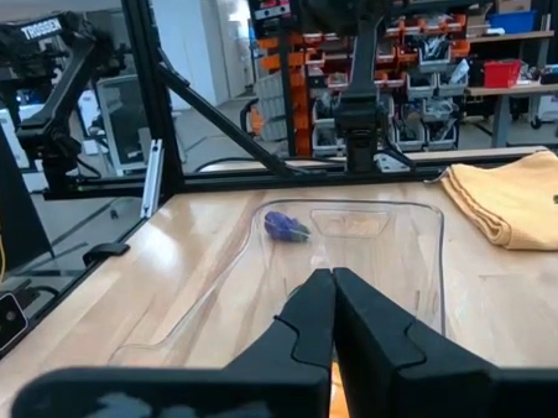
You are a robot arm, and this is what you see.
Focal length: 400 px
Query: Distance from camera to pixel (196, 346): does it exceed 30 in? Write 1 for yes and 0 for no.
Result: 0
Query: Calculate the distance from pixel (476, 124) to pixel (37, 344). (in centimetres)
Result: Approx. 354.8 cm
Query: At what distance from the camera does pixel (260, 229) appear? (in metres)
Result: Approx. 0.576 m
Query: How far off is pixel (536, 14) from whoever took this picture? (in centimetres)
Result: Approx. 315.3 cm
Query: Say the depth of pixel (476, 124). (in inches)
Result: Approx. 129.1 in
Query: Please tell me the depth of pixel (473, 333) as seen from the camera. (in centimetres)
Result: Approx. 33.4 cm
